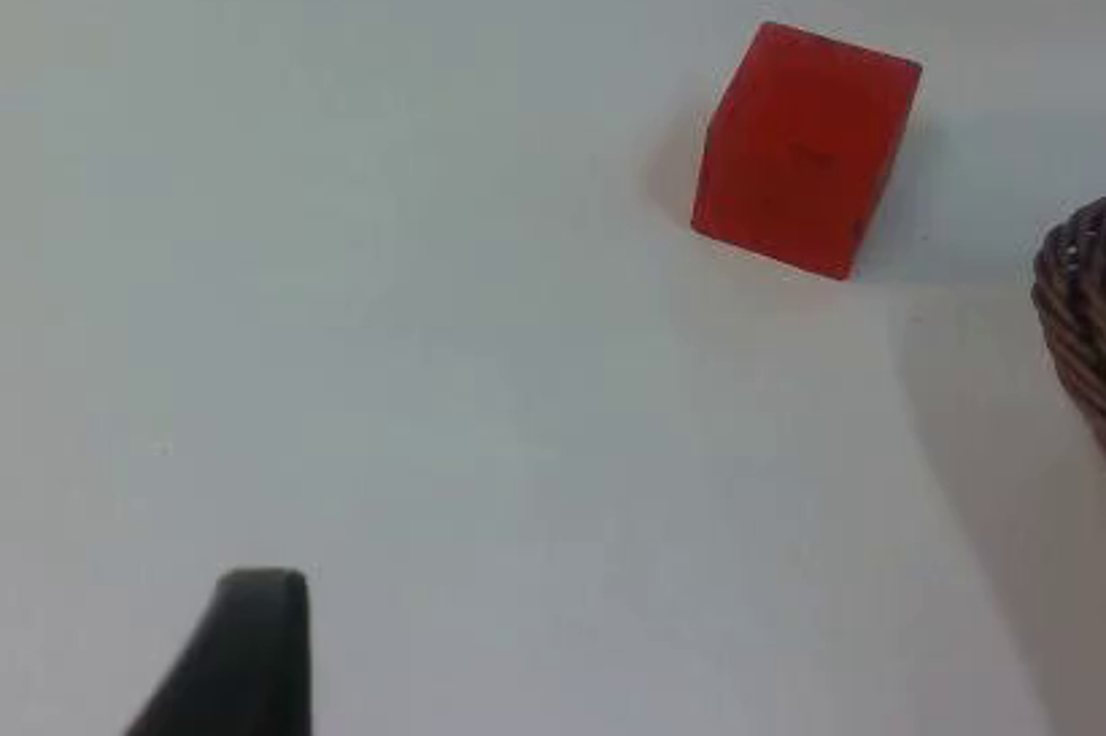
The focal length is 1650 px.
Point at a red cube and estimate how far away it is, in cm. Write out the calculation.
Pixel: (802, 146)
Opposite edges: (764, 254), (835, 42)
Apparent span = sqrt((835 - 764)^2 + (254 - 42)^2) = 224 px
Physical span ≈ 6.6 cm
Depth = focal length * physical span / apparent span = 1650 * 6.6 / 224 = 48.6 cm
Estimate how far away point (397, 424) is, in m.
0.471
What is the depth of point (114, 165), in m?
0.541
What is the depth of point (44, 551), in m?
0.449
